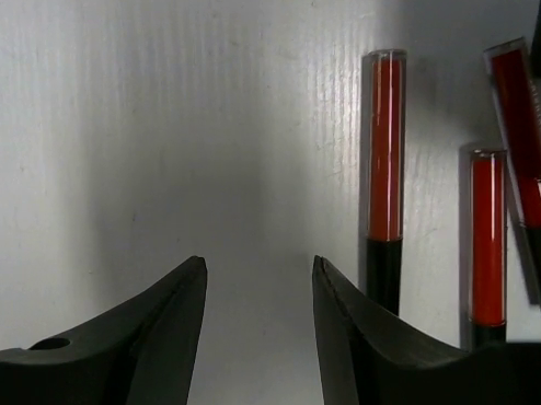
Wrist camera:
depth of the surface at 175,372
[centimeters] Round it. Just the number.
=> 11
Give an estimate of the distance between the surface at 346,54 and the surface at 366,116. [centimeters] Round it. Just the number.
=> 2
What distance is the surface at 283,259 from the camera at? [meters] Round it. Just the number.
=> 0.17
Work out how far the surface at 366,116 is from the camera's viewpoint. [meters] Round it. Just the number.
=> 0.16
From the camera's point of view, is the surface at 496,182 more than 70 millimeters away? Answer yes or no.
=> Yes
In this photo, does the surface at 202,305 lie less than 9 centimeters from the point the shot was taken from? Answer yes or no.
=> No
